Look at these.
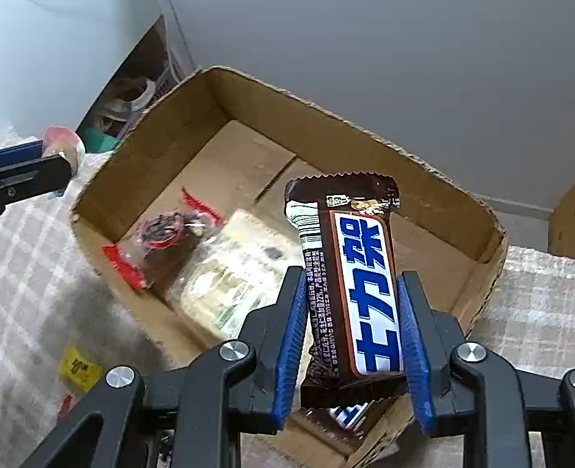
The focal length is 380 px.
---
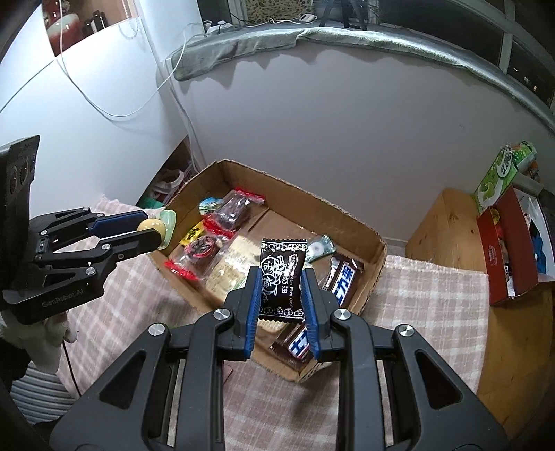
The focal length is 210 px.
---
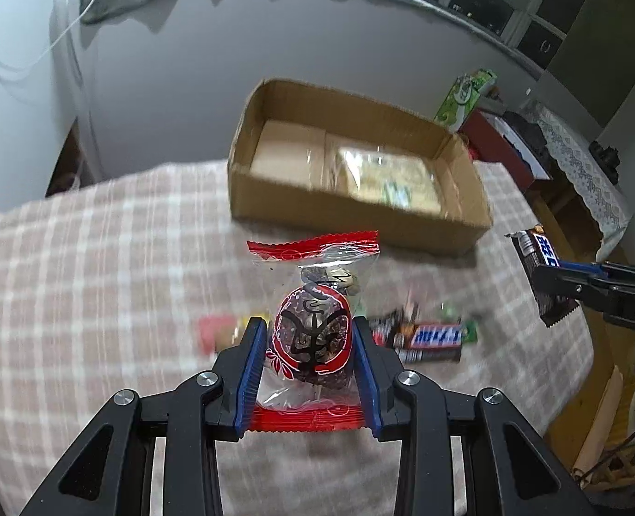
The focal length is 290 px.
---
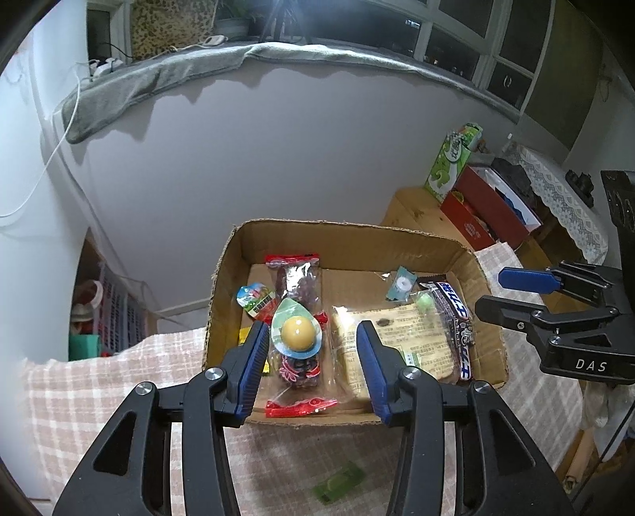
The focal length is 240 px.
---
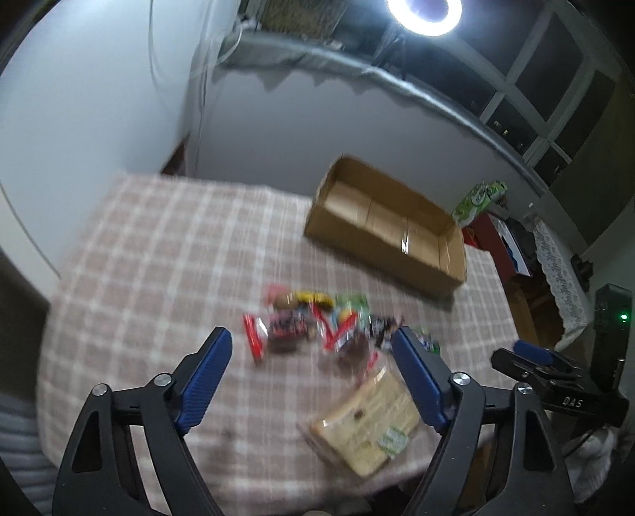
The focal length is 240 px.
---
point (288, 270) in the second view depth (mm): 118
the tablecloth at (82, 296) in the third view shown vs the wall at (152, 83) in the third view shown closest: tablecloth
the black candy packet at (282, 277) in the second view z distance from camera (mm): 116
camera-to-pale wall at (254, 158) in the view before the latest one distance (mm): 520
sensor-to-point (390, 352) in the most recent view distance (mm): 285
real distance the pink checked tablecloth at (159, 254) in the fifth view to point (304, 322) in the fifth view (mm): 196
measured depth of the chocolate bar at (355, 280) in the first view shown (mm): 116
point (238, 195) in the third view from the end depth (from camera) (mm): 221
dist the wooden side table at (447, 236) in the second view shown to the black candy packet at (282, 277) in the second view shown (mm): 664
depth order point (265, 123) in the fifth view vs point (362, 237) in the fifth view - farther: point (265, 123) in the fifth view
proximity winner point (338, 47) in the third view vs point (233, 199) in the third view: point (233, 199) in the third view
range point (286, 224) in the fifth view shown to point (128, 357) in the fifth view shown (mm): 270
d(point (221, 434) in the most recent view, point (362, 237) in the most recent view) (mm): 279
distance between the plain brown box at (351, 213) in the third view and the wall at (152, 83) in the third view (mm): 589
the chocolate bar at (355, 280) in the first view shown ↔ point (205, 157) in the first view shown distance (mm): 229
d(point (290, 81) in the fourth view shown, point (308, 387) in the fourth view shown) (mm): 520
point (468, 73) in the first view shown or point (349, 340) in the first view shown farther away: point (468, 73) in the first view shown
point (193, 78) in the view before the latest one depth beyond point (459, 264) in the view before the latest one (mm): 56
